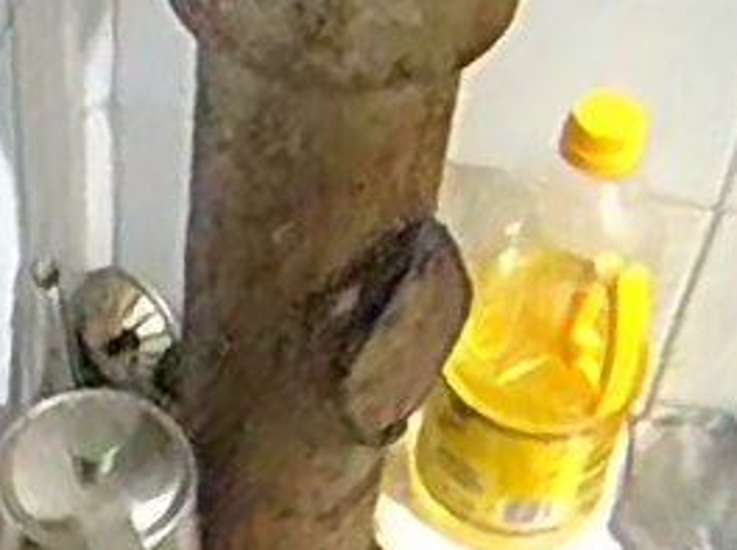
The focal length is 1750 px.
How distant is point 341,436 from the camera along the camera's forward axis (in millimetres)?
779

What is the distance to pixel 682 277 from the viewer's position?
94.1cm

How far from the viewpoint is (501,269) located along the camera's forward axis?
0.877 meters

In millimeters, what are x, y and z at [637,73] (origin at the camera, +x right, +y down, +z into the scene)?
(128, -96, 845)

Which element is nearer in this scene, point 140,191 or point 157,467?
point 157,467

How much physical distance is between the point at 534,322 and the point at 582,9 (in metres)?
0.160

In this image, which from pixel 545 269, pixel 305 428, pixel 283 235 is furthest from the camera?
pixel 545 269

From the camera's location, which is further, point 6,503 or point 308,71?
point 6,503

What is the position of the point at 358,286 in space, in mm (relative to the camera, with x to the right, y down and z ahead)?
(-4, 5, 713)

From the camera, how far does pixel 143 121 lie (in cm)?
93.3

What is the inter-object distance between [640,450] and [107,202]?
0.340 meters

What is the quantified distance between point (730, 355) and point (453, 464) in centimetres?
17.2

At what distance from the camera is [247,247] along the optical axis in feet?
2.308

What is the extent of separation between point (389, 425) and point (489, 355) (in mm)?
128

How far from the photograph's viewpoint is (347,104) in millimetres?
623

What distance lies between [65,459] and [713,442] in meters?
0.406

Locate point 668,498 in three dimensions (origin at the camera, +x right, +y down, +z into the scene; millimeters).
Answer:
(165, 123, 973)

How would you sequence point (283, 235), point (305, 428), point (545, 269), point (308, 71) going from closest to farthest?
point (308, 71), point (283, 235), point (305, 428), point (545, 269)

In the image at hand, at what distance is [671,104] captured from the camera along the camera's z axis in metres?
0.860

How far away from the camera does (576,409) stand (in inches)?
34.38

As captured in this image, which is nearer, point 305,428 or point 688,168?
point 305,428

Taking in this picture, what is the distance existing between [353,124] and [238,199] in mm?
72

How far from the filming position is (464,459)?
92.4 centimetres
